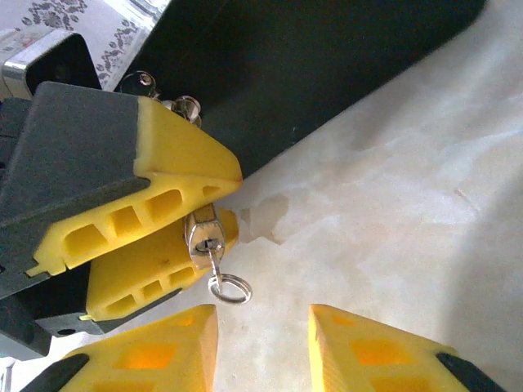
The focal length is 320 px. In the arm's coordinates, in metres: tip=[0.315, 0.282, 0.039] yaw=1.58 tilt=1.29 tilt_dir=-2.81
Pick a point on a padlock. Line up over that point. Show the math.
Padlock: pixel (202, 233)
Where the gripper would land: (329, 340)
Gap right in the picture ≈ -0.011 m
Gap up in the picture ≈ 0.027 m
Picture right, in the arm's axes = (cos(yaw), sin(yaw)) = (cos(1.58), sin(1.58)) = (-0.009, 1.000)
Picture up, in the arm's axes = (-sin(yaw), cos(yaw)) = (-1.000, -0.009)
Move = gap right * picture right + gap up * picture up = -0.011 * (-0.009, 1.000) + 0.027 * (-1.000, -0.009) = (-0.027, -0.011) m
Goal = tip + move = (0.315, 0.282) + (-0.027, -0.011) = (0.288, 0.271) m
Length of the move = sqrt((-0.027)^2 + (-0.011)^2) = 0.029 m
Already lined up (within 0.02 m)? 0.029 >= 0.02, so no
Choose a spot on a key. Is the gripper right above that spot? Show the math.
Key: pixel (214, 261)
Where the gripper would land: (329, 340)
Gap right in the picture ≈ -0.019 m
Gap up in the picture ≈ 0.024 m
Picture right, in the arm's axes = (cos(yaw), sin(yaw)) = (cos(1.58), sin(1.58)) = (-0.009, 1.000)
Picture up, in the arm's axes = (-sin(yaw), cos(yaw)) = (-1.000, -0.009)
Move = gap right * picture right + gap up * picture up = -0.019 * (-0.009, 1.000) + 0.024 * (-1.000, -0.009) = (-0.024, -0.019) m
Goal = tip + move = (0.315, 0.282) + (-0.024, -0.019) = (0.291, 0.263) m
Length of the move = sqrt((-0.024)^2 + (-0.019)^2) = 0.031 m
Lined up (within 0.02 m)? 0.031 >= 0.02, so no
